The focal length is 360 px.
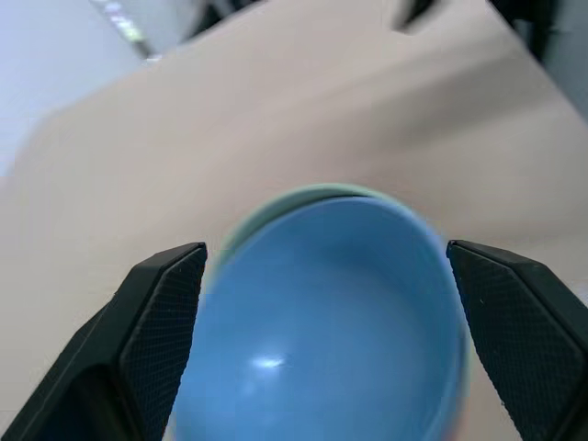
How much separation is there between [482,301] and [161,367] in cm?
7.2

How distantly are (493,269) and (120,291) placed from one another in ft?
0.256

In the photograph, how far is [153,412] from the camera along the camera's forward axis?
0.219ft

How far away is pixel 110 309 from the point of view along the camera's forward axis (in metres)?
0.065

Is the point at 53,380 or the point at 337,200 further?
the point at 337,200

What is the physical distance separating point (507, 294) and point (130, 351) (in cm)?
7.3

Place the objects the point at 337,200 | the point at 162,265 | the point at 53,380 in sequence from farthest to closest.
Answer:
the point at 337,200
the point at 162,265
the point at 53,380

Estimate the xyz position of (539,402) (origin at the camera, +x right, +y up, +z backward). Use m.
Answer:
(0.045, -0.033, -0.066)

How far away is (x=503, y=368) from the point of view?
0.076 metres

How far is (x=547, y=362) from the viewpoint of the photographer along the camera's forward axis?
63mm

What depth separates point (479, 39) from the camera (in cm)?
30.6

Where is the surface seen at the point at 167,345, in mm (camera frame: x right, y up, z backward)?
(-26, -25, -73)

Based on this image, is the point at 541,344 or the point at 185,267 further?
the point at 185,267

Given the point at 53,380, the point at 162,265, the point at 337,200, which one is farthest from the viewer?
the point at 337,200

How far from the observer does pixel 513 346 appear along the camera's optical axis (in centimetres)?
7.2

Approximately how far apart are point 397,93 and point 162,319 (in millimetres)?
297

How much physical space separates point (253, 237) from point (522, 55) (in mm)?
252

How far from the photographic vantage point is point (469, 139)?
0.255 m

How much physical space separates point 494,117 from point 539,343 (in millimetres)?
236

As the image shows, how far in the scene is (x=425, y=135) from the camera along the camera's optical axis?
0.894 feet

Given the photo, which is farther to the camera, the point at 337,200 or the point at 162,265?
the point at 337,200

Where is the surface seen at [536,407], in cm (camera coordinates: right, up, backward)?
(4.5, -3.4, -6.6)

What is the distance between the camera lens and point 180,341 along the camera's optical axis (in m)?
0.081
